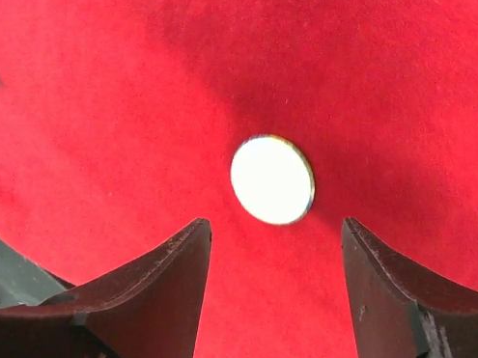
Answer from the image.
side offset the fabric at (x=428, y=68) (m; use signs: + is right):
+0.055
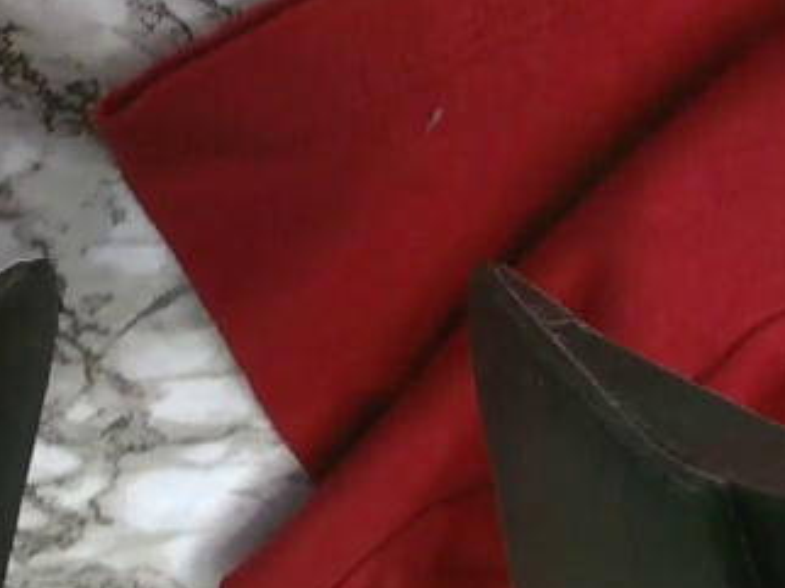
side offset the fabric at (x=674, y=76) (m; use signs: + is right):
+0.078
